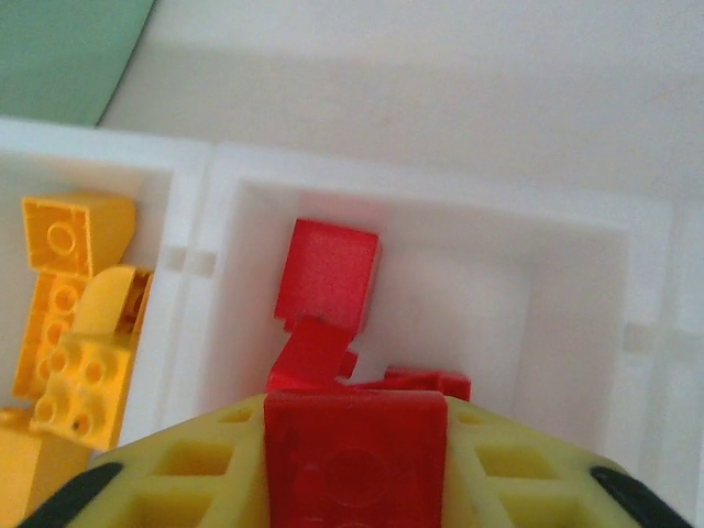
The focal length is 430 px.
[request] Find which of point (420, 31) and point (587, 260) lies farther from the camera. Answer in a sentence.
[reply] When point (420, 31) and point (587, 260) are compared by camera distance, the farther is point (420, 31).
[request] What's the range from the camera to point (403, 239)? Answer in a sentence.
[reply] The distance between the camera and point (403, 239) comes out to 16.8cm.
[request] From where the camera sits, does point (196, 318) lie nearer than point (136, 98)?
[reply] yes
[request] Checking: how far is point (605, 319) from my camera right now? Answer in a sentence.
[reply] Relative to the camera, point (605, 319) sits at a depth of 10.9cm.
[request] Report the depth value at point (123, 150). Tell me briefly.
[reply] From the viewpoint of this photo, point (123, 150) is 12.7cm away.
